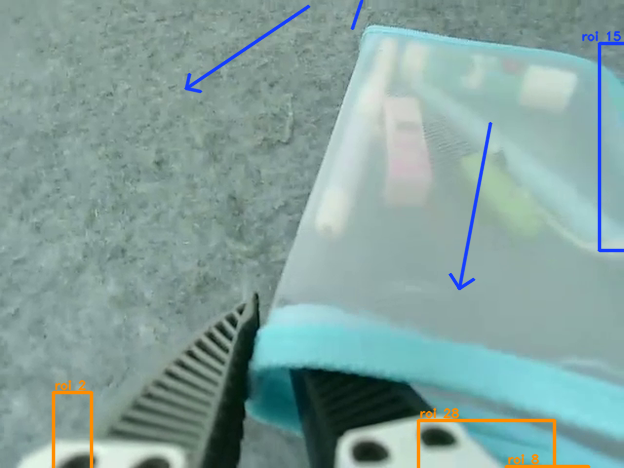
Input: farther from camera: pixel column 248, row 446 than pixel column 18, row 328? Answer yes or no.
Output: No.
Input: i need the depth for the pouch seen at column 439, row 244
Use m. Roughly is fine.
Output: 0.17 metres.
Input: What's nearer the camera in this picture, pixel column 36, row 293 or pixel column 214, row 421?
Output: Pixel column 214, row 421.
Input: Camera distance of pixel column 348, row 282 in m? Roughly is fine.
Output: 0.16 metres.
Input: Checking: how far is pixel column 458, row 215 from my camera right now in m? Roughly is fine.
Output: 0.17 metres.
